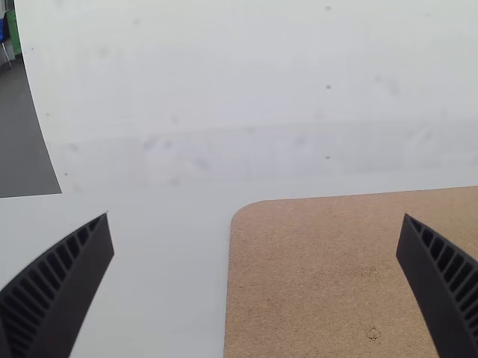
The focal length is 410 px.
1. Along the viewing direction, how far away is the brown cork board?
35.8 cm
